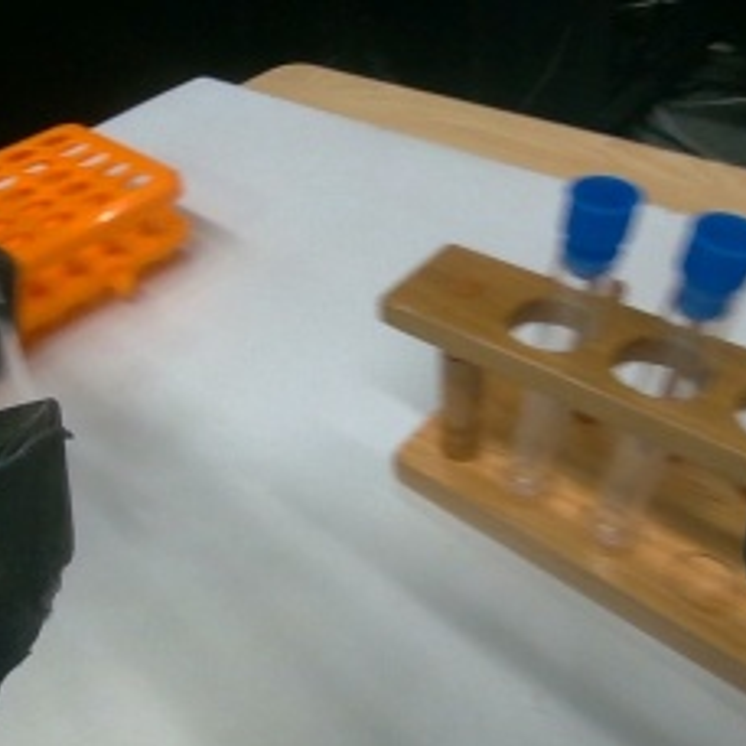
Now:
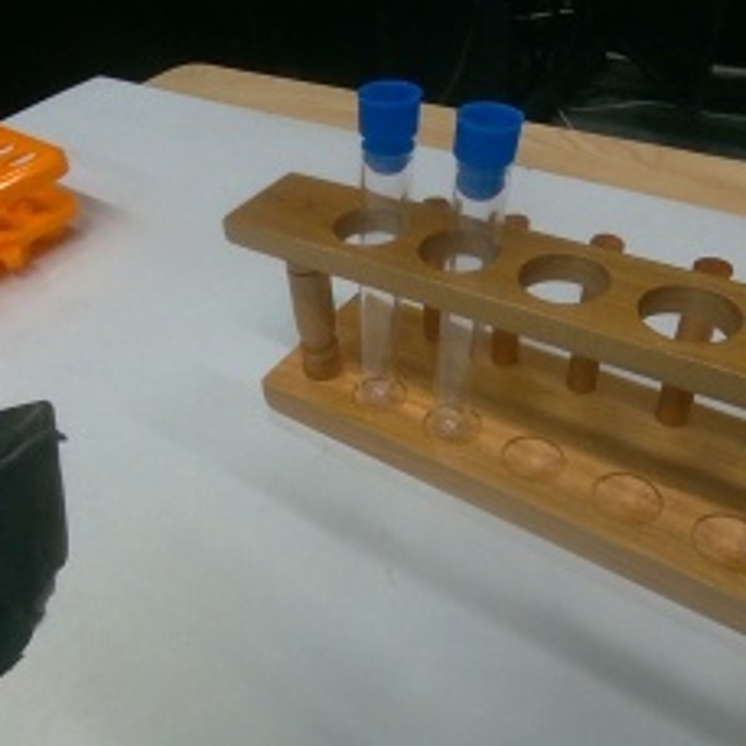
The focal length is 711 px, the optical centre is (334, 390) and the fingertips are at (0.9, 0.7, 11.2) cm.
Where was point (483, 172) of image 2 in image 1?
[711, 294]
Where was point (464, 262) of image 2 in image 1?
[663, 378]
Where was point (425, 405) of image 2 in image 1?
[577, 502]
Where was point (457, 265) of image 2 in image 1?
[661, 387]
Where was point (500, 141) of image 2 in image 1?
[737, 264]
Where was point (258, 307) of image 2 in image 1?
[388, 364]
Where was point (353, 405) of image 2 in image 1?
[496, 494]
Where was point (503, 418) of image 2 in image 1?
[668, 528]
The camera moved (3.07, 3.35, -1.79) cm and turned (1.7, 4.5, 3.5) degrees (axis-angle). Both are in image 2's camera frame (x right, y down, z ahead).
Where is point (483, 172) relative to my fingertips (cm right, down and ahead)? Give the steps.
Match in image 1: (711, 294)
Lens distortion: small
Corrected for the turn = (711, 294) rotated by (-1.7, -4.5, -3.5) degrees = (635, 298)
Parallax in x = 635 - 483 = 152 px
Pixels from centre = 635 - 334 = 301 px
Depth = (focal length * move right - pixels from centre * move ahead) / parallax = (711 * 3.07 - 301 * (-1.79)) / 152 = (2182.77 - (-538.79)) / 152 = 2721.56 / 152 = 17.9 cm
Right of the camera = (x - centre x) * depth / focal length = (483 - 334) * 17.9 / 711 = 3.8 cm
Down from the camera = (y - centre y) * depth / focal length = (172 - 390) * 17.9 / 711 = -5.5 cm
Offset = (right, down, depth) - fingertips = (3.8, -5.5, 17.9) - (0.9, 0.7, 11.2) = (2.9, -6.2, 6.7) cm
Would closing now pinch that exact spot? no
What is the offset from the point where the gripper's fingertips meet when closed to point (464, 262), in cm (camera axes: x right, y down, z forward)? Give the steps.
Match in image 1: (663, 378)
Lens distortion: small
Corrected for the turn = (663, 378) rotated by (-1.7, -4.5, -3.5) degrees = (597, 381)
Parallax in x = 597 - 464 = 133 px
Pixels from centre = 597 - 334 = 263 px
Depth = (focal length * move right - pixels from centre * move ahead) / parallax = (711 * 3.07 - 263 * (-1.79)) / 133 = (2182.77 - (-470.77)) / 133 = 2653.54 / 133 = 20.0 cm
Right of the camera = (x - centre x) * depth / focal length = (464 - 334) * 20.0 / 711 = 3.7 cm
Down from the camera = (y - centre y) * depth / focal length = (262 - 390) * 20.0 / 711 = -3.6 cm
Offset = (right, down, depth) - fingertips = (3.7, -3.6, 20.0) - (0.9, 0.7, 11.2) = (2.8, -4.3, 8.8) cm
Would closing now pinch that exact spot? no
